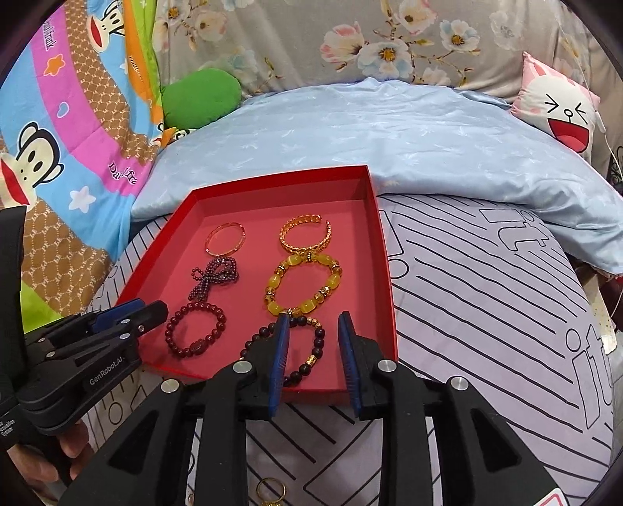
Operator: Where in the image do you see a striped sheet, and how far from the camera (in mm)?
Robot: (486, 311), 162 mm
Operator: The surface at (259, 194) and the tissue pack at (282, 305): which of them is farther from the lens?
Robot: Can't see any tissue pack
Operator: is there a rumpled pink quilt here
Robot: No
